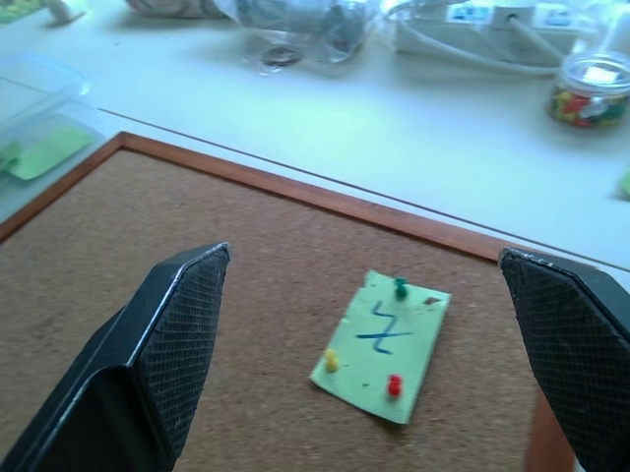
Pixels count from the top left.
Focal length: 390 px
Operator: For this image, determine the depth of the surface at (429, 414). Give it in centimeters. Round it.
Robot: 18
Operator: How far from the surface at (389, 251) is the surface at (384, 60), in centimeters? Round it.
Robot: 22
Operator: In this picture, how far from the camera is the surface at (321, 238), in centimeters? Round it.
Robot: 26
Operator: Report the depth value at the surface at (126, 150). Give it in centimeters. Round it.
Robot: 35
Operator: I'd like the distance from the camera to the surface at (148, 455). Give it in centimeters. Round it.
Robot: 6
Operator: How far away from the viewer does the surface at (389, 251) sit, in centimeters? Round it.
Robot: 24
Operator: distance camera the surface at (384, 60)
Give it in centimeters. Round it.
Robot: 37
